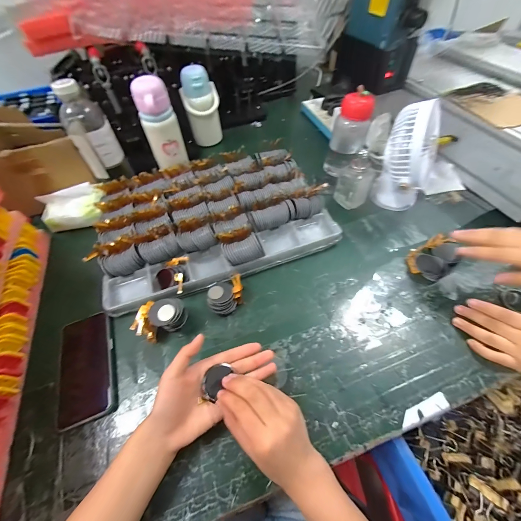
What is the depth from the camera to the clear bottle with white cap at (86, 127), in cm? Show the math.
Edges: (60, 79), (115, 177)
True size across the view ≈ 23.3 cm
Size in pixels = sqrt((115 - 60)^2 + (177 - 79)^2) = 112 px
Focal length ≈ 250 px
Depth = focal length * true size / size in pixels = 250 * 23.3 / 112 = 52.0 cm
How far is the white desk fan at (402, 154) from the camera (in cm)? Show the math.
Edges: (426, 100), (392, 210)
True size across the view ≈ 22.2 cm
Size in pixels = sqrt((426 - 392)^2 + (210 - 100)^2) = 115 px
Depth = focal length * true size / size in pixels = 250 * 22.2 / 115 = 48.3 cm
